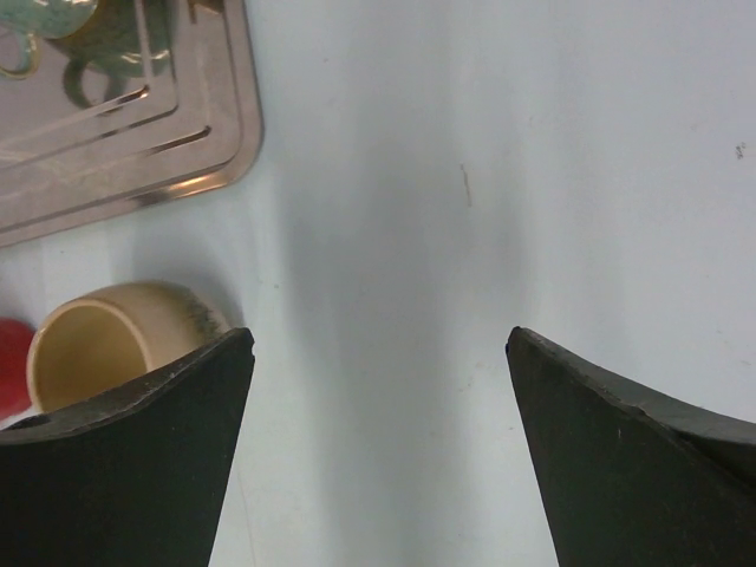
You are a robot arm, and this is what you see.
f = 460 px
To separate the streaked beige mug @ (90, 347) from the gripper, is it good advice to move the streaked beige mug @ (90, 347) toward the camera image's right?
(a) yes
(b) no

(b) no

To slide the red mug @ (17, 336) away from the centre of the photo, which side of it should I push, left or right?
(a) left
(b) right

(b) right

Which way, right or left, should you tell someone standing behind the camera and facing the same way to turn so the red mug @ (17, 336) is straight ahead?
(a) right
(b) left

(b) left

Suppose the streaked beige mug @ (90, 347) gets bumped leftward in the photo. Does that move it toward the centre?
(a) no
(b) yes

(a) no

